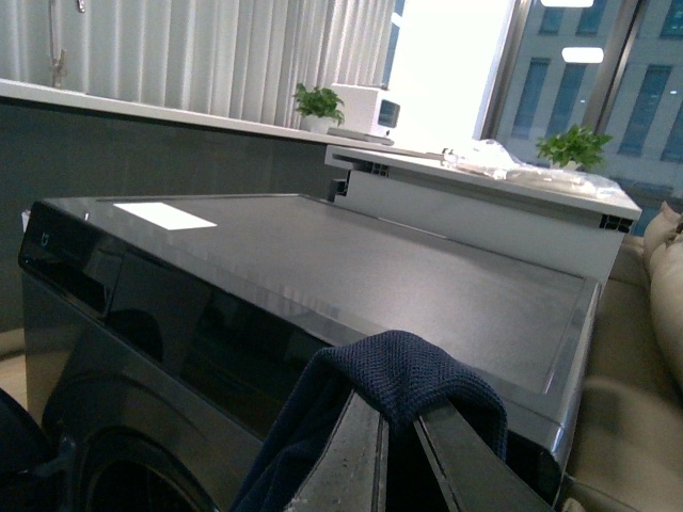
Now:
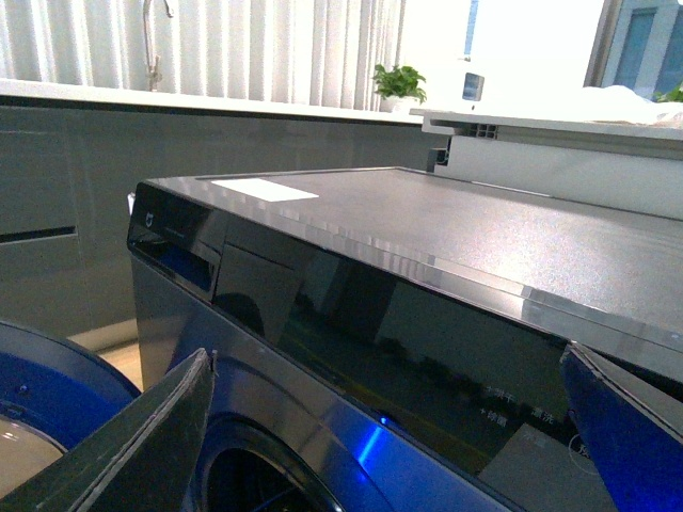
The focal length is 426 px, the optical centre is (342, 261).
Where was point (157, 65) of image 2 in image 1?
[62, 59]
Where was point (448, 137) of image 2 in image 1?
[347, 170]
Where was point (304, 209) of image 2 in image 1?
[199, 239]
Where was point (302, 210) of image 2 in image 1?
[197, 240]
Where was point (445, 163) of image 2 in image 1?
[344, 194]
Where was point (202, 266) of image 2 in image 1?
[96, 287]
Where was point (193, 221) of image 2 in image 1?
[88, 244]
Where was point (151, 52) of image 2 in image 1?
[55, 45]
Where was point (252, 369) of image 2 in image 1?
[141, 386]
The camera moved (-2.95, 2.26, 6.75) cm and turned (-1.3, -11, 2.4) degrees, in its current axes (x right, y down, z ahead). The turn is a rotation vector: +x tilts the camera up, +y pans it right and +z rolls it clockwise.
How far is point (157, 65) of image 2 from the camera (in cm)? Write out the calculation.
Same point in image 1: (62, 59)
Lens distortion: small
With the camera's turn undone = (62, 59) rotated by (1.3, 11, -2.4) degrees = (158, 77)
Parallax in y = 77 - 65 = 12 px
Pixels from centre = 77 - 261 = -184 px
Depth = (focal length * move down - pixels from centre * move ahead) / parallax = (426 * 2.26 - (-184) * 6.75) / 12 = (962.76 - (-1242)) / 12 = 2204.76 / 12 = 183.7 cm
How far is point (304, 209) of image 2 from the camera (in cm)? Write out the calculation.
Same point in image 1: (199, 239)
Lens distortion: small
With the camera's turn undone = (199, 239) rotated by (1.3, 11, -2.4) degrees = (284, 235)
Parallax in y = 235 - 209 = 26 px
Pixels from centre = 235 - 261 = -26 px
Depth = (focal length * move down - pixels from centre * move ahead) / parallax = (426 * 2.26 - (-26) * 6.75) / 26 = (962.76 - (-175.5)) / 26 = 1138.26 / 26 = 43.8 cm
